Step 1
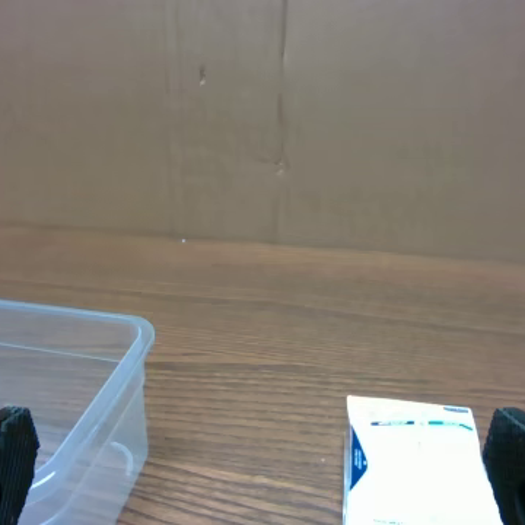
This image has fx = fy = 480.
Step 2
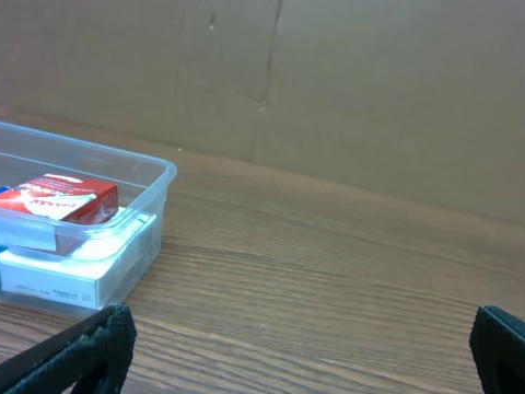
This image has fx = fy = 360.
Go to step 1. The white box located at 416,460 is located 21.6 cm from the end effector's fingertips.
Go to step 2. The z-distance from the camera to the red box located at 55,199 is 29.9 cm.
